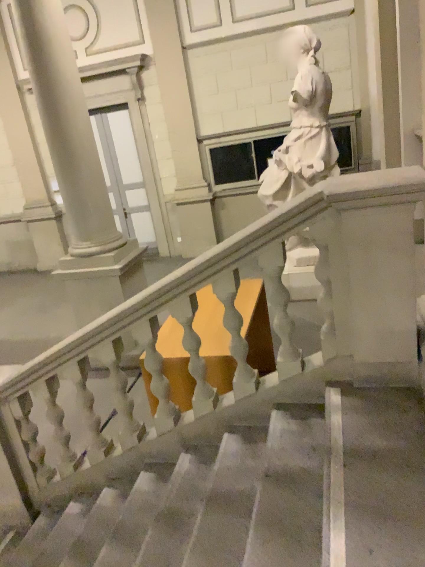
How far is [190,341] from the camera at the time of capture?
2719 mm

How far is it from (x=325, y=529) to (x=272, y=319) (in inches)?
44.1

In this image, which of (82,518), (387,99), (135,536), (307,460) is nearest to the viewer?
(307,460)

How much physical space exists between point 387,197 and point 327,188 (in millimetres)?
268

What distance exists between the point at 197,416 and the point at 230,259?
1084 mm

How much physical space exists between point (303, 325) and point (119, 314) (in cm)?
103

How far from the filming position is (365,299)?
2.28 meters

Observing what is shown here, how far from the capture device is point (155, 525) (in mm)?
2445

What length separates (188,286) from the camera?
2535 mm

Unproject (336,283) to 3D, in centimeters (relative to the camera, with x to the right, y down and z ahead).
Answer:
(62, 3, 233)

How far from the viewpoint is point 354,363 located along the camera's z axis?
243 cm

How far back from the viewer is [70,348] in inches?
114

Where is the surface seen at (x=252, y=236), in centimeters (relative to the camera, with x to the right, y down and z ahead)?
(21, -20, 237)

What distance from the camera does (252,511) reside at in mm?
1999

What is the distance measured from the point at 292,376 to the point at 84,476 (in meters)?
1.69

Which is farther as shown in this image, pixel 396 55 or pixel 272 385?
pixel 396 55

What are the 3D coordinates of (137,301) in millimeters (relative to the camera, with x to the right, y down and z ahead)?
(-422, 136, 2686)

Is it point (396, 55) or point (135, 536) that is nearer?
point (135, 536)

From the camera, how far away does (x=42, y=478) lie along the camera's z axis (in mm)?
3402

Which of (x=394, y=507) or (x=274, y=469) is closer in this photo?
(x=394, y=507)

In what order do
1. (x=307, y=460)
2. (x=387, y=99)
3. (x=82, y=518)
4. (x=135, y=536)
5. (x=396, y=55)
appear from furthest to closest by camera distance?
(x=387, y=99)
(x=396, y=55)
(x=82, y=518)
(x=135, y=536)
(x=307, y=460)

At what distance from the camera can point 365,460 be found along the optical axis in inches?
76.7

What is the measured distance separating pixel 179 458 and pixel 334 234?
1.63 meters
